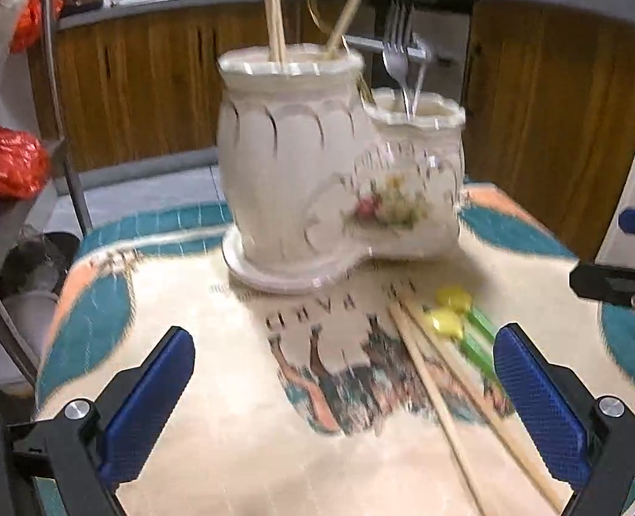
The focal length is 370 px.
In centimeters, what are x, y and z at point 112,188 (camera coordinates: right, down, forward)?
(-93.8, -29.6, 150.5)

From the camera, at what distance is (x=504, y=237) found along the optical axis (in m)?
0.319

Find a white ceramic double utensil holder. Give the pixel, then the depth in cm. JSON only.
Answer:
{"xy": [333, 182], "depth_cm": 20.3}

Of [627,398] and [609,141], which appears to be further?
[609,141]

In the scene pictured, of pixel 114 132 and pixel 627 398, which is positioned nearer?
pixel 627 398

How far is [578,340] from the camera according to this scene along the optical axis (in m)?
0.215

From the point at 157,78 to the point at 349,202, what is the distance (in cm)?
149.3

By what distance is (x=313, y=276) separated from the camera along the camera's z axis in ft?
0.808

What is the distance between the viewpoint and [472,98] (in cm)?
64.5

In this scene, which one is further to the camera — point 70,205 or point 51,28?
point 70,205

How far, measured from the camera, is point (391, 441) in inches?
6.77

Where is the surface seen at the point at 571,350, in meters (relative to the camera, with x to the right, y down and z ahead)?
(0.172, 0.068, 0.208)

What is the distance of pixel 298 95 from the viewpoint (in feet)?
0.576

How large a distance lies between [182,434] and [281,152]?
156 mm

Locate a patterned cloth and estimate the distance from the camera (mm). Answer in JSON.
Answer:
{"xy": [285, 498], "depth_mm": 147}

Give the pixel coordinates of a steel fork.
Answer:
(397, 42)

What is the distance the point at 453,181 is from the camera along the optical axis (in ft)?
0.776

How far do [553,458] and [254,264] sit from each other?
218 millimetres

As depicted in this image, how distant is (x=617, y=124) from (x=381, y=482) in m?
0.530

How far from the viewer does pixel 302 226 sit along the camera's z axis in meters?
0.216
